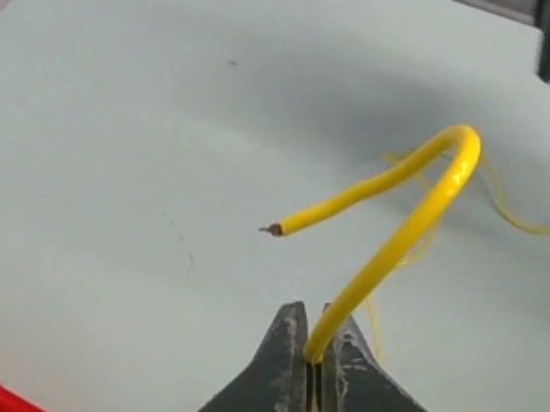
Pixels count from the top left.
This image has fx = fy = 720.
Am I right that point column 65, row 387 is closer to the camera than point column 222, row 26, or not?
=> Yes.
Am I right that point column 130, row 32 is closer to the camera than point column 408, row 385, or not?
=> No.
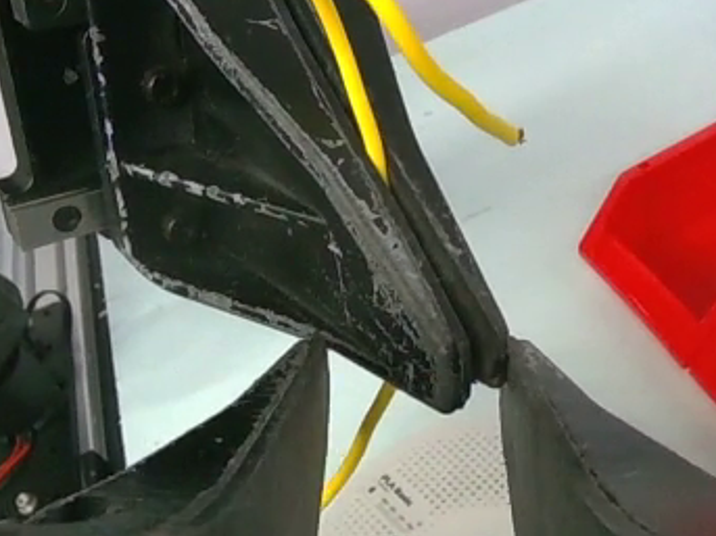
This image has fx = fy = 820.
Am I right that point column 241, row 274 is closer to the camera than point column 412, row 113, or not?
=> Yes.
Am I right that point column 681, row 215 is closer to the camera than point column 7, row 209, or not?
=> No.
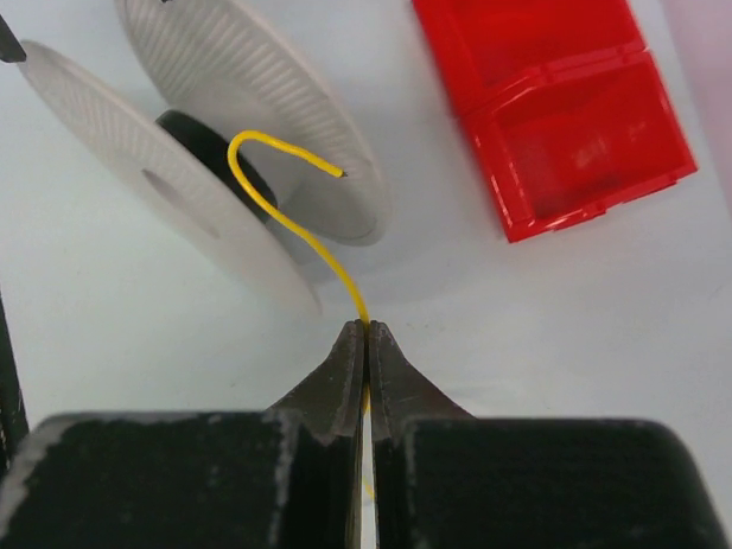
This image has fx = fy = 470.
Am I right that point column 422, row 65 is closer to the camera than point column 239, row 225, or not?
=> No.
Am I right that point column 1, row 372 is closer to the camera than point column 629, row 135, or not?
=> Yes.
